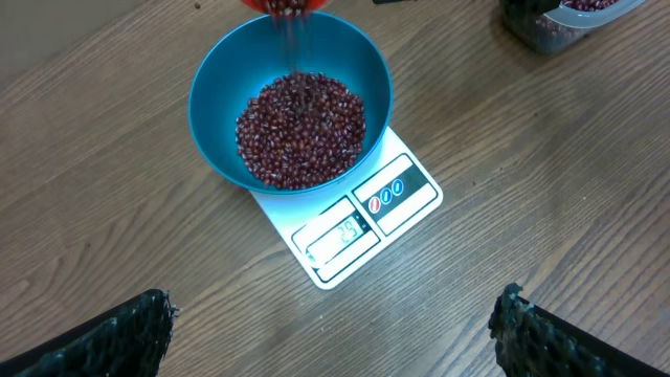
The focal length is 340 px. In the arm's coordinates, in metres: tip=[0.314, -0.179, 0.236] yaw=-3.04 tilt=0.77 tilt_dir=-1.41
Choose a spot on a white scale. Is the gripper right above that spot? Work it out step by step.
White scale: pixel (338, 223)
Spot straight below the gripper: (349, 303)
Gap right in the image ≈ -0.010 m
Gap up in the image ≈ 0.073 m
Image right, in the arm's axes = (cos(yaw), sin(yaw)) = (cos(-3.04), sin(-3.04)) = (-0.995, -0.101)
Image up, in the arm's axes = (-sin(yaw), cos(yaw)) = (0.101, -0.995)
Move = gap right * image right + gap up * image up = -0.010 * (-0.995, -0.101) + 0.073 * (0.101, -0.995) = (0.017, -0.072) m
Goal = tip + move = (0.314, -0.179) + (0.017, -0.072) = (0.331, -0.251) m
Distance to move = sqrt(0.017^2 + (-0.072)^2) = 0.074 m
Lined up (within 0.02 m)? 0.074 >= 0.02, so no
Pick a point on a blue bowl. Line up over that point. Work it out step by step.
Blue bowl: pixel (243, 64)
Spot straight below the gripper: (349, 303)
Gap right in the image ≈ -0.099 m
Gap up in the image ≈ 0.214 m
Image right, in the arm's axes = (cos(yaw), sin(yaw)) = (cos(-3.04), sin(-3.04)) = (-0.995, -0.101)
Image up, in the arm's axes = (-sin(yaw), cos(yaw)) = (0.101, -0.995)
Move = gap right * image right + gap up * image up = -0.099 * (-0.995, -0.101) + 0.214 * (0.101, -0.995) = (0.120, -0.203) m
Goal = tip + move = (0.314, -0.179) + (0.120, -0.203) = (0.434, -0.382) m
Distance to move = sqrt(0.120^2 + (-0.203)^2) = 0.236 m
Already lined up (within 0.02 m)? 0.236 >= 0.02, so no
